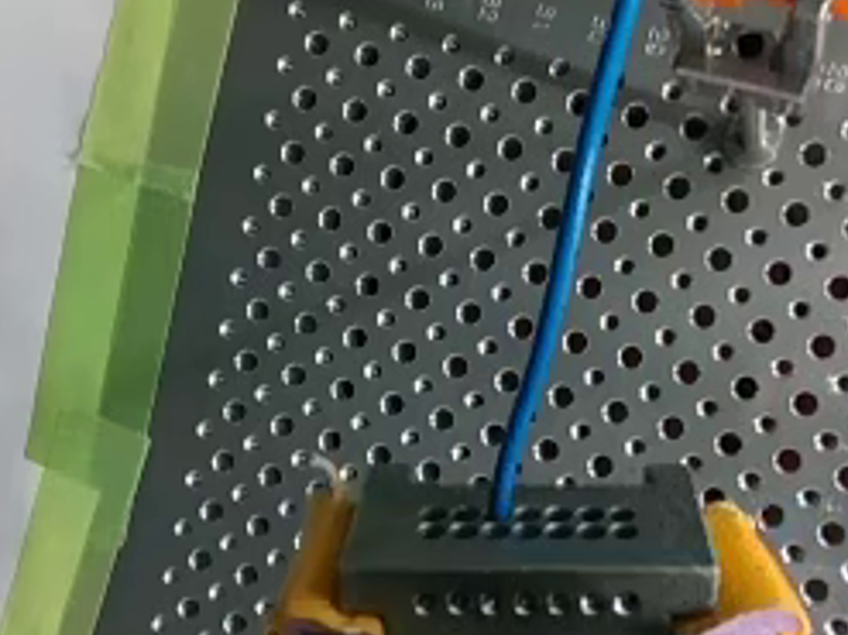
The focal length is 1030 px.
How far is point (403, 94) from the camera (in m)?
0.370
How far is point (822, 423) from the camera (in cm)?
34.5
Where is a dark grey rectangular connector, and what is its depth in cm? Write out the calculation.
Pixel: (581, 571)
Edge pixels: (345, 554), (712, 554)
Size in the image = 712 − 345 = 367 px
True size ≈ 4.1 cm
Distance = focal length × true size / size in the image = 1030 × 4.1 / 367 = 11.5 cm
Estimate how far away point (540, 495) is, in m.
0.124
